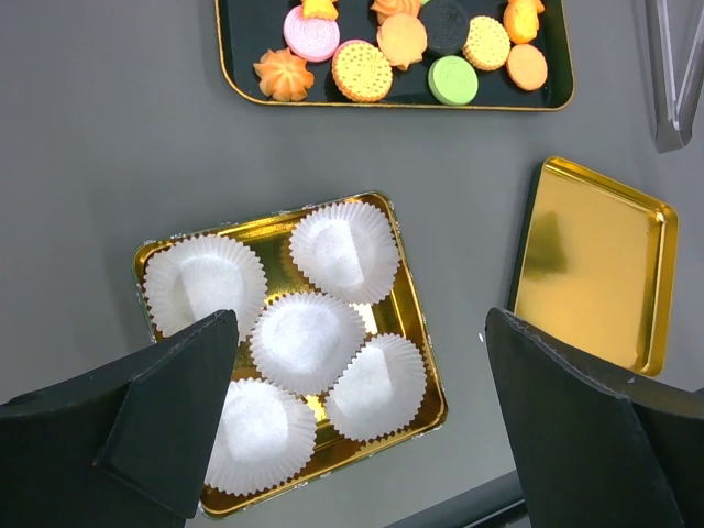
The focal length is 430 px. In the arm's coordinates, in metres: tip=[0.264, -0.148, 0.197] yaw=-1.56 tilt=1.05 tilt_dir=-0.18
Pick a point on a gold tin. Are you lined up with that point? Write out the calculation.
Gold tin: at (413, 309)
Where the gripper would land if lowered straight down: (295, 324)
Offset right in the image ≈ 0.083 m
Offset up in the image ≈ 0.010 m
Image right, in the arm's axes = (cos(yaw), sin(yaw)) = (cos(-1.56), sin(-1.56)) = (0.011, -1.000)
Image up, in the arm's axes = (-sin(yaw), cos(yaw)) = (1.000, 0.011)
Move = offset right * image right + offset up * image up = 0.083 * (0.011, -1.000) + 0.010 * (1.000, 0.011) = (0.011, -0.083) m
New position = tip + move = (0.264, -0.148) + (0.011, -0.083) = (0.275, -0.231) m
Distance to move = sqrt(0.011^2 + (-0.083)^2) = 0.084 m
Lined up (within 0.02 m)? 0.084 >= 0.02, so no
